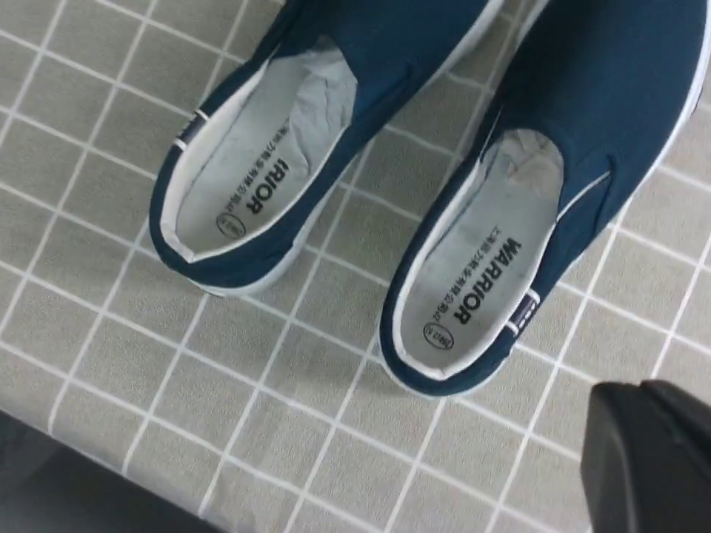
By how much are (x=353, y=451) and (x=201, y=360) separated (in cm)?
9.8

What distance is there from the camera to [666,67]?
0.311 meters

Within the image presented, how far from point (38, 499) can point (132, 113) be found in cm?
22.8

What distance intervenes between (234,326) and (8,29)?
0.220 metres

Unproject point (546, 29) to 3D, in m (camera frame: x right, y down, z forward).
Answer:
(0.091, -0.113, 0.323)

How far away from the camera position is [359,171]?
37.8cm

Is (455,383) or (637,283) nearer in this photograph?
(455,383)

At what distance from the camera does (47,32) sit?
0.399 metres

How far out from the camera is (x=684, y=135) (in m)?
0.360

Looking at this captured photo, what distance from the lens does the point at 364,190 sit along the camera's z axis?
37.7 cm

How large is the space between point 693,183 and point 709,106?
0.042 m

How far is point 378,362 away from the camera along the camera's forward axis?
1.207 ft

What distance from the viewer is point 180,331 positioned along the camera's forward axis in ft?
1.244

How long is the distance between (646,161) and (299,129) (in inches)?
6.52

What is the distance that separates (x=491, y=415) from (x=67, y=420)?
0.772 feet

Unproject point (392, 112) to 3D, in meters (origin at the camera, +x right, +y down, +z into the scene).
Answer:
(0.018, -0.075, 0.328)

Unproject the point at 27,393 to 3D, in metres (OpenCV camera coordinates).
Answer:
(-0.185, 0.072, 0.383)

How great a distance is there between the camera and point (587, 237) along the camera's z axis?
1.038 feet

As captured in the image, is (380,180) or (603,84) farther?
(380,180)

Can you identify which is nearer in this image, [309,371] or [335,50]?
[335,50]

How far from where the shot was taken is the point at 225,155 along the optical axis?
1.041 feet
